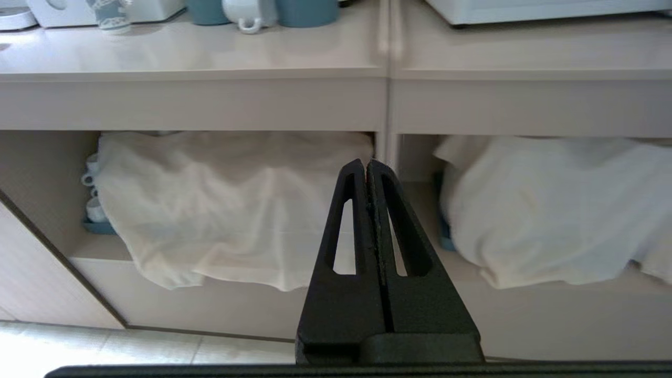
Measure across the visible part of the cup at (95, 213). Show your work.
Physical size ≈ 6.8 cm
Opposite edges: (89, 200), (99, 222)
Size in pixels = √((99 - 89)² + (222 - 200)²) = 24 px
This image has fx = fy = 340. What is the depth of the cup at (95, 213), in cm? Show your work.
Depth = focal length · physical size / size in pixels = 340 · 6.8 / 24 = 96.3 cm
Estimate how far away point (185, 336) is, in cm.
110.4
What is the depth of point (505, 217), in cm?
71.8
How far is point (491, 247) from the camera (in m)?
0.754
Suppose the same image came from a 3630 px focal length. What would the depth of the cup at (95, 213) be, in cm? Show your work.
Depth = focal length · physical size / size in pixels = 3630 · 6.8 / 24 = 1028.5 cm
